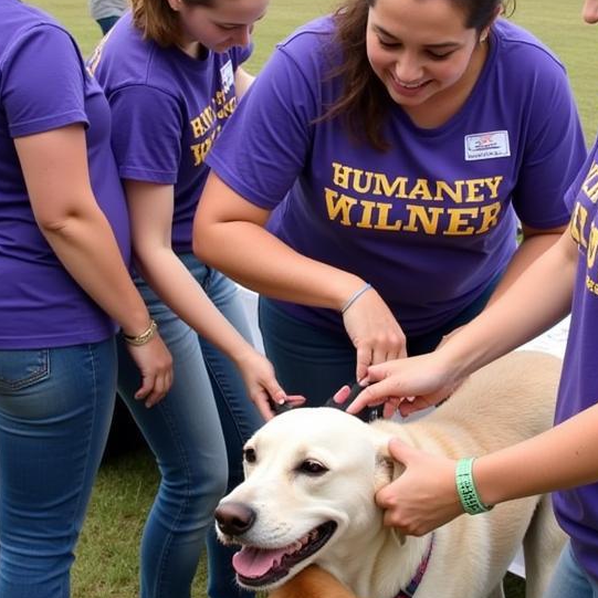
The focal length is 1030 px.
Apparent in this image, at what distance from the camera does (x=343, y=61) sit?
264 centimetres

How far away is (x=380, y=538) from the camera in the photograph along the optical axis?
241 cm

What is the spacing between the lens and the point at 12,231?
105 inches

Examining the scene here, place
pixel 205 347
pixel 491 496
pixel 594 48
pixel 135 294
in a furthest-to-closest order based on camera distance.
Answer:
pixel 594 48 > pixel 205 347 > pixel 135 294 > pixel 491 496

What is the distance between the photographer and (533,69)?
2680 mm

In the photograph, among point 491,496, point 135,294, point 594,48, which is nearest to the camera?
point 491,496

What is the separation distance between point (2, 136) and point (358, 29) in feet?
3.04

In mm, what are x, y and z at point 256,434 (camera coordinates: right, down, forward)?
(-98, 321, 2442)

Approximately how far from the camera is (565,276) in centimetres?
231

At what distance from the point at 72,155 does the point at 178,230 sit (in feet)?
2.78

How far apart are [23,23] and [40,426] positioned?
102 cm

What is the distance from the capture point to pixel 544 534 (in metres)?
3.02

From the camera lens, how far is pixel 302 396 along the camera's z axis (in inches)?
121

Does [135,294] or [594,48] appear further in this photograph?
[594,48]

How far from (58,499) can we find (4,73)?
1149 millimetres

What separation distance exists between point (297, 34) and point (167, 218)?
26.9 inches

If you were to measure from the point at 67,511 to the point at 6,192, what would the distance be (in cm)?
90

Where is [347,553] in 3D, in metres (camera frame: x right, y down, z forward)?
(0.11, 0.58, 2.37)

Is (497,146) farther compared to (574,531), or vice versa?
(497,146)

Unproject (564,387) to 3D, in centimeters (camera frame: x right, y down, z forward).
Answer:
(52, 17, 201)

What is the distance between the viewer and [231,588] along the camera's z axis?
3.72 meters

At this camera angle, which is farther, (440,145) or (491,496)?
(440,145)

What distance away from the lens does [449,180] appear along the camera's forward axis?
268 cm
